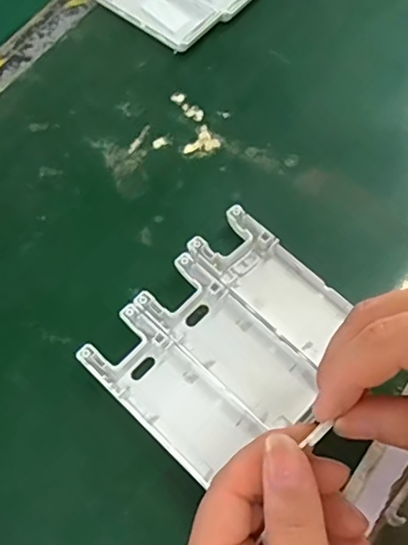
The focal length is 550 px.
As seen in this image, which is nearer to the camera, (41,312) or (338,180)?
(41,312)

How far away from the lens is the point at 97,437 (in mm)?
256

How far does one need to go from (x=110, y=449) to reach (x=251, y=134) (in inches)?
7.95

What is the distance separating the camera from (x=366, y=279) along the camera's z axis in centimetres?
29.0

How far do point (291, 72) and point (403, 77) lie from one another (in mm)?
73

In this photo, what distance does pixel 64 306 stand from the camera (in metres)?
0.29

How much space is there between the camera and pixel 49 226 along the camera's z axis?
0.32 meters

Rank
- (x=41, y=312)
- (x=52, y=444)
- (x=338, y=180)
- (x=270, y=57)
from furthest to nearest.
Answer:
(x=270, y=57) > (x=338, y=180) > (x=41, y=312) > (x=52, y=444)

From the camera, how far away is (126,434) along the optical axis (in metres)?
0.26

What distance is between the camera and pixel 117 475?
247mm

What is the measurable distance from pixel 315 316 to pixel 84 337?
0.12 m

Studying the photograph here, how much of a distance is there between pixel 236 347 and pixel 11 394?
0.370 feet

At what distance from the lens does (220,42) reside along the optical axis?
0.37 m

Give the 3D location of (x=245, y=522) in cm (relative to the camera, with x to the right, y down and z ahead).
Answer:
(1.4, 8.5, 18.6)

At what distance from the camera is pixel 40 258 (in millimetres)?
308

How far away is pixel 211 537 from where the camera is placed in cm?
18.1

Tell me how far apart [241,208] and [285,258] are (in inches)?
1.44

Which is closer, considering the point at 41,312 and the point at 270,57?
the point at 41,312

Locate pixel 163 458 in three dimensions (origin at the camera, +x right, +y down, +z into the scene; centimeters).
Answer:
(-1.9, 8.5, 25.0)

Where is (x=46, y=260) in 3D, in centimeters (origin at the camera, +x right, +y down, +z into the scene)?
(-8.8, -0.7, 30.8)

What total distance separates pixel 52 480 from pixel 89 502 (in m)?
0.02

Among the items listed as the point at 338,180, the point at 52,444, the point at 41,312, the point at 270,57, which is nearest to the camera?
the point at 52,444

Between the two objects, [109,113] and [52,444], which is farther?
[109,113]
